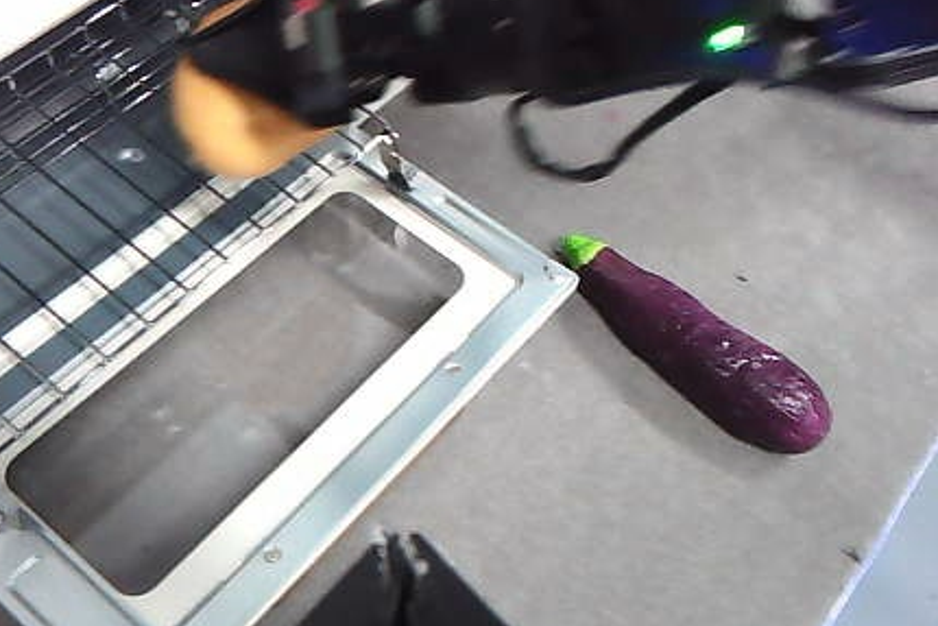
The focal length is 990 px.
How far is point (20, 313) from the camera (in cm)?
48.1
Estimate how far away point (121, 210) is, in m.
0.522
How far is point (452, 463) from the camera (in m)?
0.486
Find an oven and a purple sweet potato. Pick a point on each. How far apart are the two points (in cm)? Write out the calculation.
Oven: pixel (14, 345), depth ≈ 45.3 cm
Purple sweet potato: pixel (701, 345), depth ≈ 49.1 cm
Offset across the image ≈ 32.5 cm
Depth offset = 49.1 − 45.3 = 3.8 cm
Straight-line distance = √(offset across the image² + depth offset²) = √(32.5² + 3.8²) = 32.7 cm
